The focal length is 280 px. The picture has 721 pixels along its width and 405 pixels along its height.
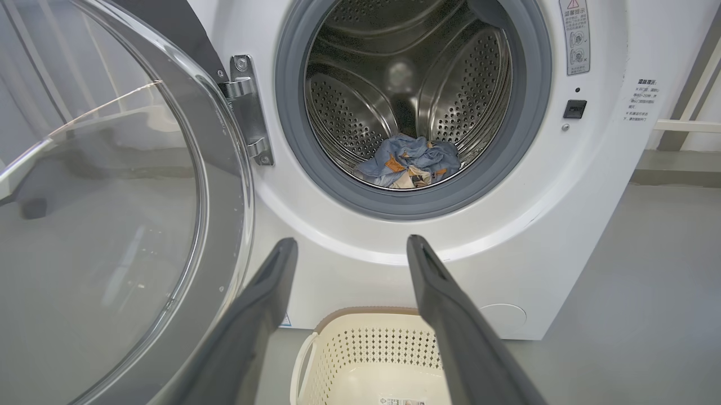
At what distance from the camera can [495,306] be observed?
0.46m

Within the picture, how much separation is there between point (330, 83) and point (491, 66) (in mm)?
338

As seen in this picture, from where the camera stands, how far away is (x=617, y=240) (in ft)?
2.60

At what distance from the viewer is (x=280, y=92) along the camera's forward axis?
0.33m

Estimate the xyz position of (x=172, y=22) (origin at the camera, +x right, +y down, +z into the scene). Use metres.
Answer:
(-0.149, -0.142, 0.215)

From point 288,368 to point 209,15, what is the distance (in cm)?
55.7

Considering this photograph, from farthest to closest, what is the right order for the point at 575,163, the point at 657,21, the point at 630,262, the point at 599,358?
the point at 630,262 → the point at 599,358 → the point at 575,163 → the point at 657,21

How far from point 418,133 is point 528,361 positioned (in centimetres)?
51.2

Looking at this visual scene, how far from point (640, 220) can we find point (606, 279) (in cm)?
40.3

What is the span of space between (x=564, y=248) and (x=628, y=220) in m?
0.77

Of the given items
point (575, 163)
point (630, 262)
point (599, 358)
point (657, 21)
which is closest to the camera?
point (657, 21)

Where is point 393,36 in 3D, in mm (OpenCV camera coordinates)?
(71, -330, 557)

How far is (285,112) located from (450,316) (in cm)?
32.0

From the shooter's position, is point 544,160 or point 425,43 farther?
point 425,43

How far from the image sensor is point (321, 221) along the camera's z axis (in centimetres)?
42.2

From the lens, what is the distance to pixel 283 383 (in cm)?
48.7

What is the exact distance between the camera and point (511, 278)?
1.396 ft

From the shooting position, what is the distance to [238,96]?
1.010ft

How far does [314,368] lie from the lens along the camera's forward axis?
1.327ft

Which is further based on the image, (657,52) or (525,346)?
(525,346)

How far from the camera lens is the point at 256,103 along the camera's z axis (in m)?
0.33

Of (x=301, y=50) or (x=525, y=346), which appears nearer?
(x=301, y=50)

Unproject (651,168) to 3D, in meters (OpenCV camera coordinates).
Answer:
(1.188, -0.121, 1.063)
